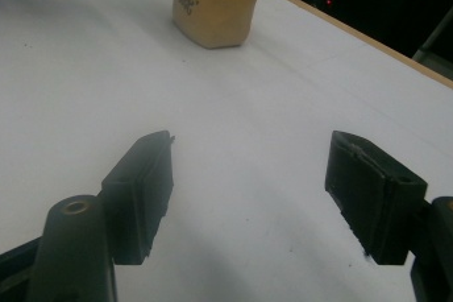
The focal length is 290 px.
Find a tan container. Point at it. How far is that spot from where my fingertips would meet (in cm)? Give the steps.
Where the fingertips would meet: pixel (250, 160), depth ≈ 11.2 cm
Tan container: pixel (212, 8), depth ≈ 25.1 cm
Forward = object depth - fingertip depth = 25.1 - 11.2 = 13.9 cm
Right of the fingertips ≈ -2.2 cm
Down from the fingertips ≈ -12.5 cm
Distance = √(forward² + right² + down²) = √(13.9² + (-2.2)² + (-12.5)²) = 18.8 cm
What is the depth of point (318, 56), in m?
0.32
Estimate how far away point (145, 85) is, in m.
0.21
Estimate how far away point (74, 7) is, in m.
0.28
